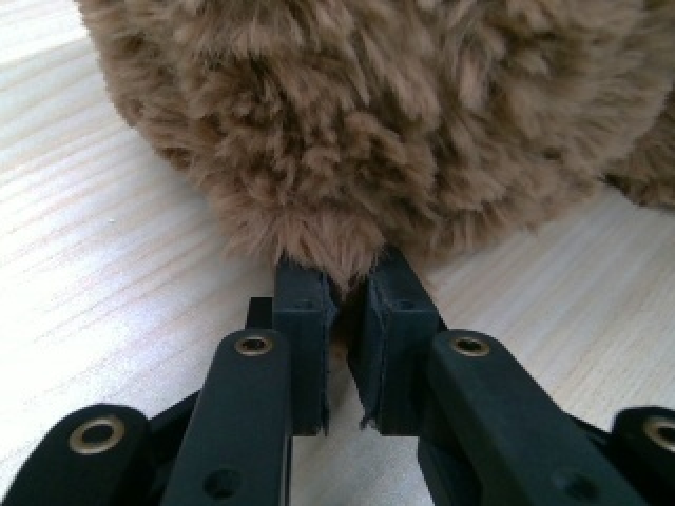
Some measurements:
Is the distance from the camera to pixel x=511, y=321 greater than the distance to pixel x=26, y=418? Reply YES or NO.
YES

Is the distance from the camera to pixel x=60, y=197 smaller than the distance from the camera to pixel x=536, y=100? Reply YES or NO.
NO

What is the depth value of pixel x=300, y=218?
About 0.088 meters.

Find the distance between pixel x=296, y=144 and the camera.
It's 0.081 meters away.

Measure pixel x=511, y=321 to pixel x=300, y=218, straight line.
0.073 meters

